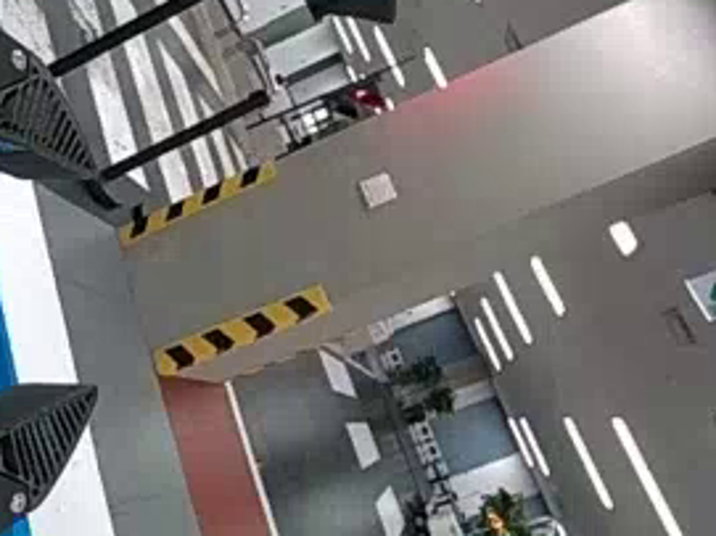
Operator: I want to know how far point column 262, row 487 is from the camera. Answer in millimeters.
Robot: 3154 mm.
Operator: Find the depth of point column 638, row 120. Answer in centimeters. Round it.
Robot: 233 cm.
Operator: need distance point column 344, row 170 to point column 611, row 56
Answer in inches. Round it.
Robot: 45 in.
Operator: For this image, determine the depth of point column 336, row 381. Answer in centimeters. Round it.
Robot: 743 cm.
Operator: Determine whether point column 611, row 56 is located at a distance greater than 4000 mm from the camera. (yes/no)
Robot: No.
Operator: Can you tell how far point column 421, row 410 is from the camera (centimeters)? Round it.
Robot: 1124 cm.
